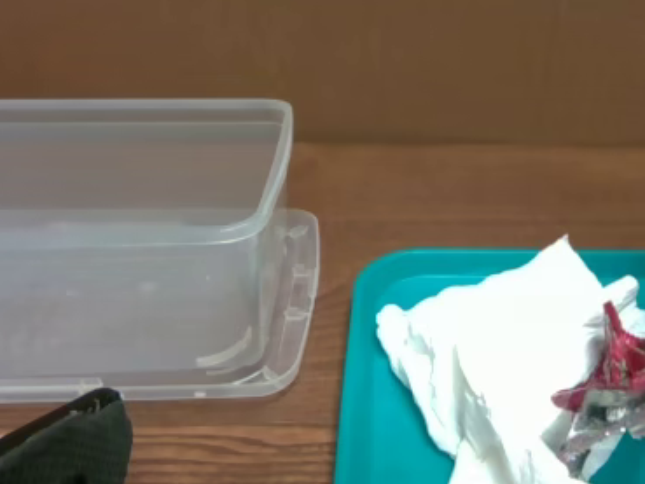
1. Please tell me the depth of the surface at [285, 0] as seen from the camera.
54.0 centimeters.
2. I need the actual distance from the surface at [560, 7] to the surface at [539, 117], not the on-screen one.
11.3 centimeters.
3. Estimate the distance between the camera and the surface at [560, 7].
51.1 centimeters.
